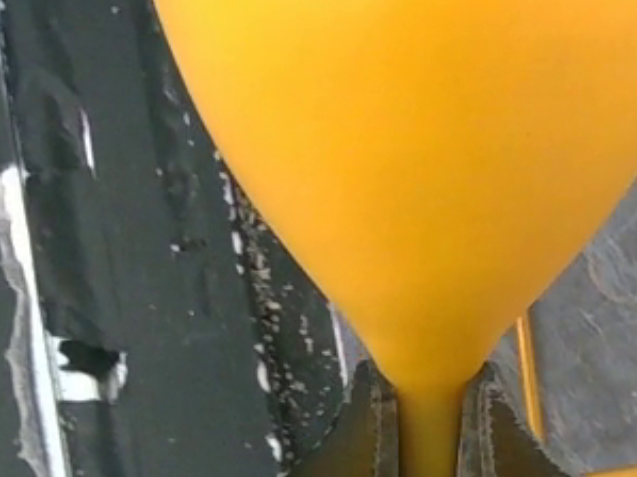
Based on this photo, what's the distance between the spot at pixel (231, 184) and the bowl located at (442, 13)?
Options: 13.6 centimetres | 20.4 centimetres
20.4 centimetres
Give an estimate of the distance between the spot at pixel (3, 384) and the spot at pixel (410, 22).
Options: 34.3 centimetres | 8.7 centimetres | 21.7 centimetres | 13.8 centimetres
21.7 centimetres
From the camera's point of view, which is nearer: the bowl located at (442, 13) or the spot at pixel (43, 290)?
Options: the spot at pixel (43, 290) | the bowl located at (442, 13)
the bowl located at (442, 13)
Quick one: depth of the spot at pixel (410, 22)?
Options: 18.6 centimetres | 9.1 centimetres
9.1 centimetres
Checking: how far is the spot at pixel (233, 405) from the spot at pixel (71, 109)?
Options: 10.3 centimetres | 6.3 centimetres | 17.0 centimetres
10.3 centimetres
